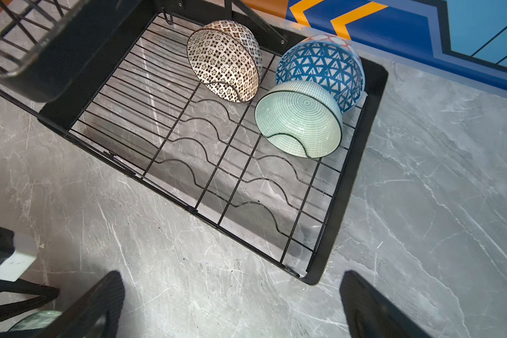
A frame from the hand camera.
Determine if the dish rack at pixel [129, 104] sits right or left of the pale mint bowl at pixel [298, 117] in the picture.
Left
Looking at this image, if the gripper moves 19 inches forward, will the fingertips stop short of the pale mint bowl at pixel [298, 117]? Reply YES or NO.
NO
